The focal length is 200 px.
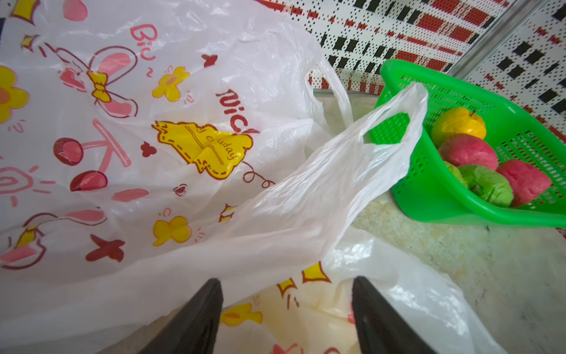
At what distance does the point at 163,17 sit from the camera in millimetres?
174

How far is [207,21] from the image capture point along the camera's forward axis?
0.188 metres

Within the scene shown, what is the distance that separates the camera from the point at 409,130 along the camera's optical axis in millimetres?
179

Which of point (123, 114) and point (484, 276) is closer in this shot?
point (123, 114)

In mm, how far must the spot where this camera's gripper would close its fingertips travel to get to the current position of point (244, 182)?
128

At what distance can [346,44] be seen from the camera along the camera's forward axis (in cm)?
38.5

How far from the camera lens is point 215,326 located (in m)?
0.088

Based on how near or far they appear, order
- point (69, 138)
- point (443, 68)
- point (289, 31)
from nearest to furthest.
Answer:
point (69, 138)
point (289, 31)
point (443, 68)

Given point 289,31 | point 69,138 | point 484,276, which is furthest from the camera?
point 484,276

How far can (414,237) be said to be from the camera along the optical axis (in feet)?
0.893

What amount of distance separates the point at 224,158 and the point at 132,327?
137 mm

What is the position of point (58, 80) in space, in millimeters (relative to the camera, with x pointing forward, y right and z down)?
(153, -176, -69)

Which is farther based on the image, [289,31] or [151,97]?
[289,31]

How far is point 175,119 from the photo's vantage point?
18.4 centimetres

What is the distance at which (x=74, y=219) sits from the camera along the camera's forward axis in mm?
161

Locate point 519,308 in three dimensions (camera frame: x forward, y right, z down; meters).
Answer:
(0.263, 0.311, 0.167)

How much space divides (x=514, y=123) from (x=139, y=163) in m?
0.649

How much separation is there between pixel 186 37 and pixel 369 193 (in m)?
0.205

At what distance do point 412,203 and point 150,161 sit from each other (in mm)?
310

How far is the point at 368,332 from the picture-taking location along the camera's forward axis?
0.260 ft

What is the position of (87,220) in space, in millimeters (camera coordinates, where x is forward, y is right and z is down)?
(164, -164, 35)

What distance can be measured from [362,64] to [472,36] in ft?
0.944

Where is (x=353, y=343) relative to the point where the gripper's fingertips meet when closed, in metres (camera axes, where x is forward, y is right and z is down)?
(0.044, 0.048, 0.060)

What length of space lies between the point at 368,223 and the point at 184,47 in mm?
273

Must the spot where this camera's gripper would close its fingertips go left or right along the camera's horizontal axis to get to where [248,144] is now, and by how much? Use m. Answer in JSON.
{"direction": "left", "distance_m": 0.038}

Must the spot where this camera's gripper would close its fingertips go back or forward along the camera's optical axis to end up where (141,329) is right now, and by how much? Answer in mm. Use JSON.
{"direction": "forward", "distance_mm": 50}
